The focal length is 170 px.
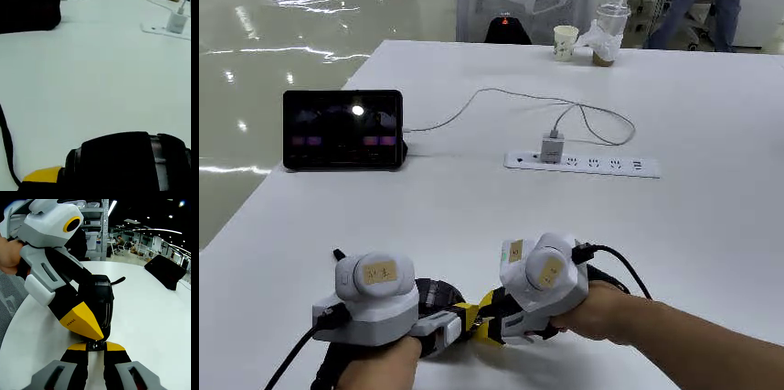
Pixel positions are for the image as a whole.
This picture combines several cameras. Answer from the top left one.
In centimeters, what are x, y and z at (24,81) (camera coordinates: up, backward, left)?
(1.9, -24.2, 10.8)

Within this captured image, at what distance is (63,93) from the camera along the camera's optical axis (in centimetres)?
22.9

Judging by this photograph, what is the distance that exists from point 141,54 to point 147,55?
0.042ft

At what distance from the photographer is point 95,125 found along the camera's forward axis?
194 millimetres

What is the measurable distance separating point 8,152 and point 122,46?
27.0 cm

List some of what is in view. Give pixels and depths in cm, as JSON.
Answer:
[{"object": "tape measure", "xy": [127, 187], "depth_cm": 6.8}]

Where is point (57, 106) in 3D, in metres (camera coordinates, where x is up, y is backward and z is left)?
(-0.014, -0.212, 0.048)

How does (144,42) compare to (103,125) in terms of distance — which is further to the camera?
(144,42)

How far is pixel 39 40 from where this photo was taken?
1.080 ft

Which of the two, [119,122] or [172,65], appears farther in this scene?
[172,65]

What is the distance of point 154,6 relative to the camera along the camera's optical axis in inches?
22.88

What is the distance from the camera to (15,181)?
13.6 cm

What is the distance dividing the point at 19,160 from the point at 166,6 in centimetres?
73.8

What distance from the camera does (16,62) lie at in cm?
27.5

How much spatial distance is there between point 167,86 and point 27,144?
0.209 m

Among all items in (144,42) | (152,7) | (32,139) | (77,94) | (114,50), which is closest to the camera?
(32,139)

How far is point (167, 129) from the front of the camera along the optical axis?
7.43 inches

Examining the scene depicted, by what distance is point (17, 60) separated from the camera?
28.0cm
